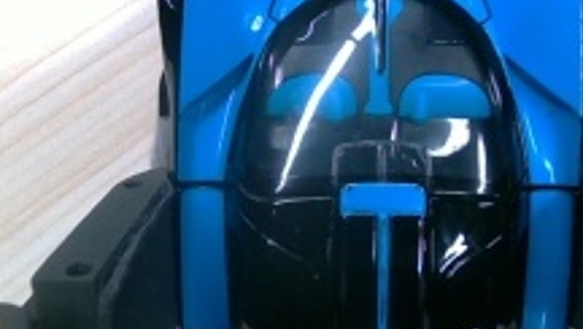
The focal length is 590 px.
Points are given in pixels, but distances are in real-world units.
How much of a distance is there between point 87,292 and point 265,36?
40mm

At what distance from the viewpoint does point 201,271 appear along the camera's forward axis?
84mm

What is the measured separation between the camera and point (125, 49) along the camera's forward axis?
9.26 inches

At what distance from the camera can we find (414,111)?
78 millimetres

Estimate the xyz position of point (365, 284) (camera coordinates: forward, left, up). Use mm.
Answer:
(73, -9, -15)

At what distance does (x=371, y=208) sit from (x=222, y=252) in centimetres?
2.3

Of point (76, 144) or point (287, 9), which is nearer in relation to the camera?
point (287, 9)

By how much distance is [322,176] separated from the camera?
0.076 meters

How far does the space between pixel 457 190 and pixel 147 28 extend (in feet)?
0.628

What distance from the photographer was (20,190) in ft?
0.685

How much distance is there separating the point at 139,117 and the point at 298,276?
0.161m

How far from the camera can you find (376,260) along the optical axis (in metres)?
0.072

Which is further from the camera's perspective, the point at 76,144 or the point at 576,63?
the point at 76,144

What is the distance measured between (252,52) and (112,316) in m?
0.039

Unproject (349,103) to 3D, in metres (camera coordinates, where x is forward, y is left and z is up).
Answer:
(0.078, -0.008, 0.008)

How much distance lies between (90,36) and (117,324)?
0.630 feet

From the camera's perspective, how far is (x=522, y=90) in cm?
8.0

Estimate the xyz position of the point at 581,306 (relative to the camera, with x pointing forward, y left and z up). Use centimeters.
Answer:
(8.2, -4.2, -2.0)

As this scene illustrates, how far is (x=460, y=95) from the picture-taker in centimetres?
7.8

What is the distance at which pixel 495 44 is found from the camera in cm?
7.9

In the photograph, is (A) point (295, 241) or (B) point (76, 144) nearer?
(A) point (295, 241)
